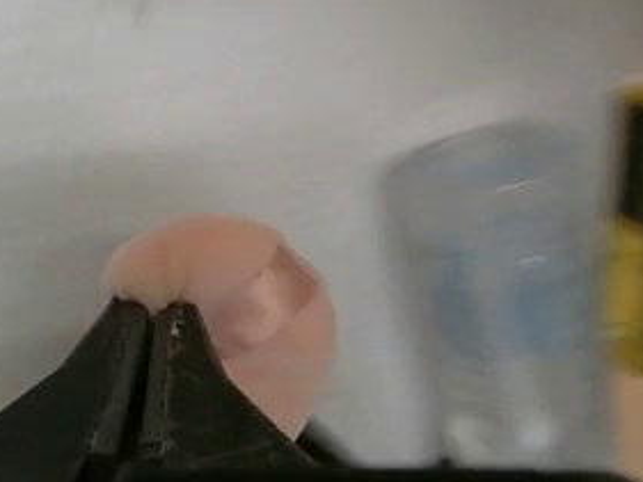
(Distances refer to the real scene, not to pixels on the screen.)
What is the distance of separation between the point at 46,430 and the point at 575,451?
22.1 cm

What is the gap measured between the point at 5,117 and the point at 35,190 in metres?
0.019

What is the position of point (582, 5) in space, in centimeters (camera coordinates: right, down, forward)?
(6.4, -5.9, 23.3)

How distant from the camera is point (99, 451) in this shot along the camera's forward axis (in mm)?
82

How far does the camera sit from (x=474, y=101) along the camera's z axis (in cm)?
23.3

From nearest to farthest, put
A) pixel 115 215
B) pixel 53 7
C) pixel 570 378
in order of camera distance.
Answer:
pixel 53 7
pixel 115 215
pixel 570 378

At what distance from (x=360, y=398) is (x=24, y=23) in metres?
0.134

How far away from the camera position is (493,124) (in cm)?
23.7

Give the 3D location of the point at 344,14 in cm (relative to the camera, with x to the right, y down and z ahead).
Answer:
(0.5, -5.4, 21.6)

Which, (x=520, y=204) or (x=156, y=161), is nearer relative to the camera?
(x=156, y=161)

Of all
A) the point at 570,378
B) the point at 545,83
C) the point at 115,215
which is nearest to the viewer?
the point at 115,215

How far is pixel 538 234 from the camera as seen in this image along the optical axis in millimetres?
236

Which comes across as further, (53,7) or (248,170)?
(248,170)

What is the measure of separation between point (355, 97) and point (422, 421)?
96 mm

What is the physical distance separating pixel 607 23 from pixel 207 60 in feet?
0.335

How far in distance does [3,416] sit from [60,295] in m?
0.131

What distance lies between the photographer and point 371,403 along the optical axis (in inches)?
10.01

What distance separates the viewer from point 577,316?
0.754 ft

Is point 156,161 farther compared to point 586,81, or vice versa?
point 586,81

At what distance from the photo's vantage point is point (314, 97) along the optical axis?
0.220 meters

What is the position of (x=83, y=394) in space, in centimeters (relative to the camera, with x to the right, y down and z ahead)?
(-2.7, 1.7, 9.8)

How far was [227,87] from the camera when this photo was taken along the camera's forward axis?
0.213m

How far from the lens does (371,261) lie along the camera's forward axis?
0.240 meters
